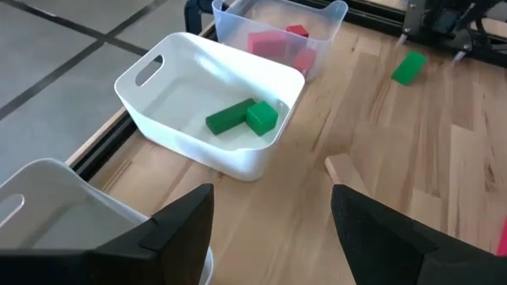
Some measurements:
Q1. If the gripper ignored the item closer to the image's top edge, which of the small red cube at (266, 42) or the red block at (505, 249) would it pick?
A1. The red block

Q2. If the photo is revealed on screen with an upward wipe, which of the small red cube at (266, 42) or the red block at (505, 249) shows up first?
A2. The red block

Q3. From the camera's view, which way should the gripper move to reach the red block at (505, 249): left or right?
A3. Right

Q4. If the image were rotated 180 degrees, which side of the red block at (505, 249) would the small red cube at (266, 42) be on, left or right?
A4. Right

